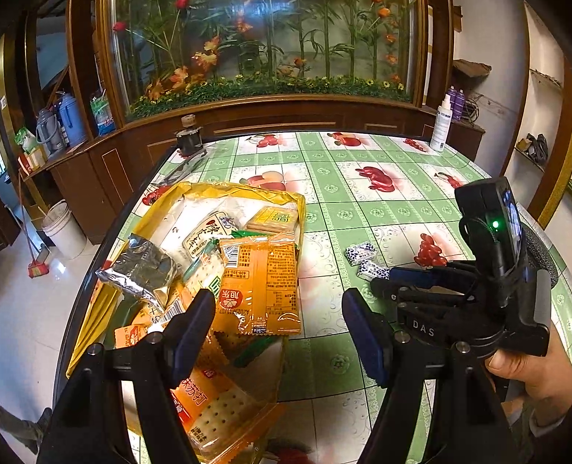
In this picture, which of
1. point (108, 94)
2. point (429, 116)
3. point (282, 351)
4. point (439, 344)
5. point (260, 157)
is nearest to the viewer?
point (439, 344)

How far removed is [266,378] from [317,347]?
54 mm

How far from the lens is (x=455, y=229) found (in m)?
0.292

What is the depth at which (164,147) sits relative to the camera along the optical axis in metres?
1.093

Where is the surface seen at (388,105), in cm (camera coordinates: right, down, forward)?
(61.7, -75.1, 109.4)

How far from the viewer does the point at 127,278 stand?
155 millimetres

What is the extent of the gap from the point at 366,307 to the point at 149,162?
1416 mm

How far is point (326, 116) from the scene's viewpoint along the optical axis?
112.9 cm

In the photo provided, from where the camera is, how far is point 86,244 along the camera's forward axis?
1.264 m

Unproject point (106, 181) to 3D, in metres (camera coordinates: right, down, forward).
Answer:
(-1.070, -0.309, 1.013)

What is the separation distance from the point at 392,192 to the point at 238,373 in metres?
0.352

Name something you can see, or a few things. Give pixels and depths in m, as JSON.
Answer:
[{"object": "crowded tray", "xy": [285, 201], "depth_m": 0.294}]

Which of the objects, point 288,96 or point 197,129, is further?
point 288,96

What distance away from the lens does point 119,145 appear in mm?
982

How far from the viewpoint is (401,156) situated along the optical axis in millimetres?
464

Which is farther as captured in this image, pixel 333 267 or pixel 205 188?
pixel 205 188

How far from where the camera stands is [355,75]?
41.01 inches

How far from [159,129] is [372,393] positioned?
1.356 metres
